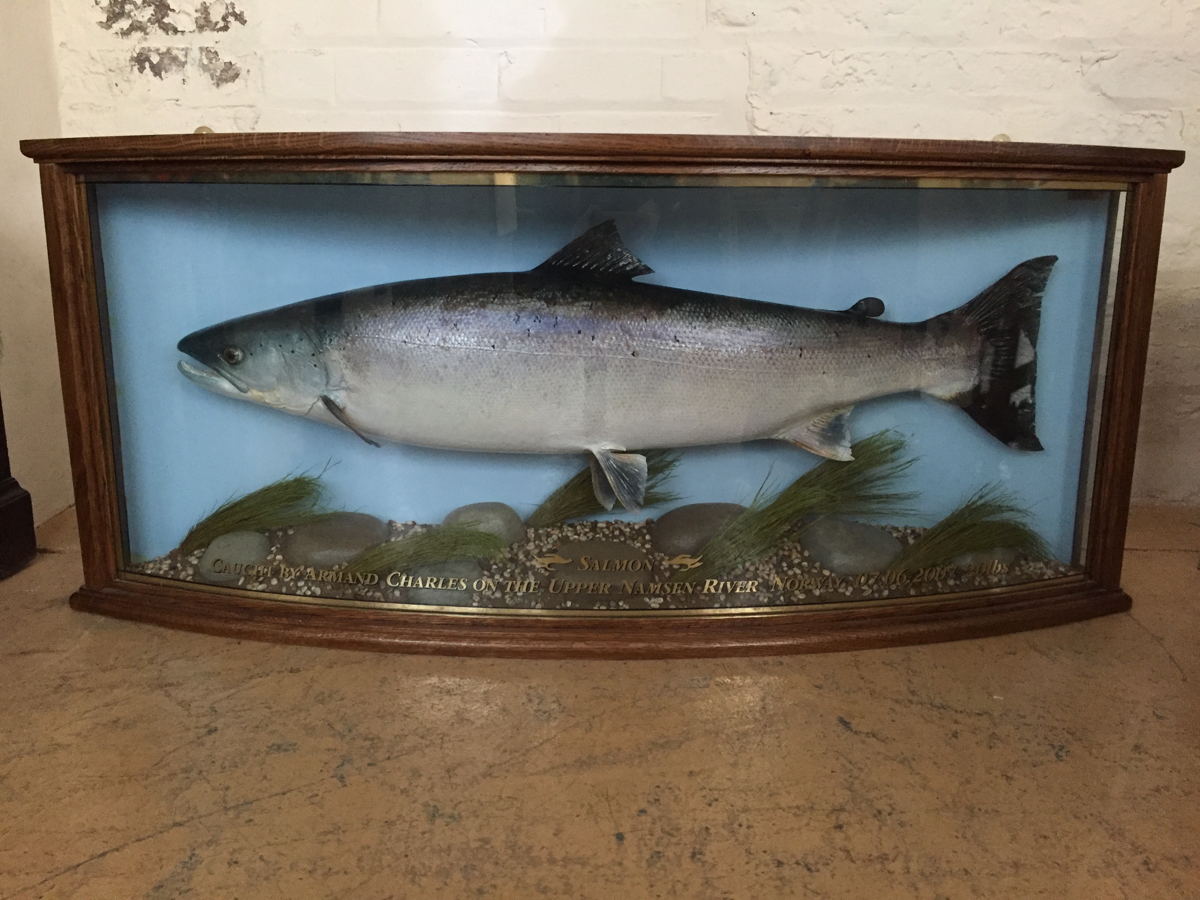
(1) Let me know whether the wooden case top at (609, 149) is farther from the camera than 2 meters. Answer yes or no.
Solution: No.
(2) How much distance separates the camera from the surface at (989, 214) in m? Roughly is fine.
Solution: 1.3
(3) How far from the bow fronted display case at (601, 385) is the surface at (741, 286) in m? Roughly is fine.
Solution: 0.2
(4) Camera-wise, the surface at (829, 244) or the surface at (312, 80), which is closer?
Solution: surface at (829, 244)
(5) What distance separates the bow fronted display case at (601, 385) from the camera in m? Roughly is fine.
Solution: 1.2
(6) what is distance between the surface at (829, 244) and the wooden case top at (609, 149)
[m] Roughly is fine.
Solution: 0.3
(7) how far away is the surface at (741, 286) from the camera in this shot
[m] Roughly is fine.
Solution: 1.3
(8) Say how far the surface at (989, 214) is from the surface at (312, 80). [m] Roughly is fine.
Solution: 1.0
